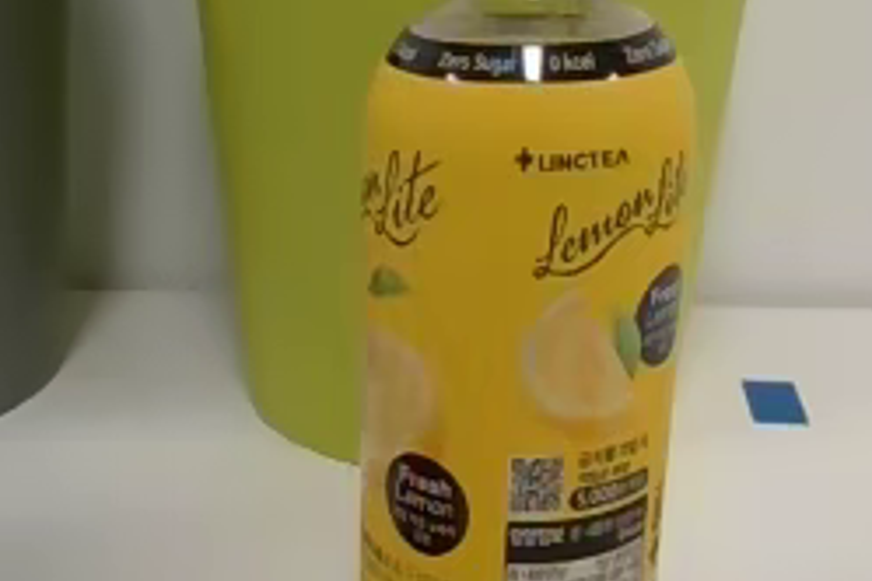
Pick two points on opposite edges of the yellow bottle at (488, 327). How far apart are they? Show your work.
Physical size ≈ 5.9 cm
Endpoints: (365, 327), (677, 327)
Size in the image = 677 - 365 = 312 px
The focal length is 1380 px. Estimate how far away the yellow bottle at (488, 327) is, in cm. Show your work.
Distance from the camera = focal length * physical size / size in the image = 1380 * 5.9 / 312 = 26.1 cm
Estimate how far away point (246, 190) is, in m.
0.463
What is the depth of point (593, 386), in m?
0.255
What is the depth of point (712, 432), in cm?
48.2
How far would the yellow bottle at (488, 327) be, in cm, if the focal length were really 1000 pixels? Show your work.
Distance from the camera = focal length * physical size / size in the image = 1000 * 5.9 / 312 = 18.9 cm
